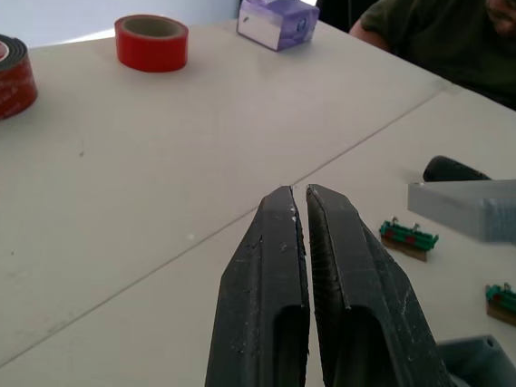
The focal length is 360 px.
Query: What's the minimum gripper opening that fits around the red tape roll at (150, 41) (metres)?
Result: 0.093 m
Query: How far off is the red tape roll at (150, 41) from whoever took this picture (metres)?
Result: 0.448 m
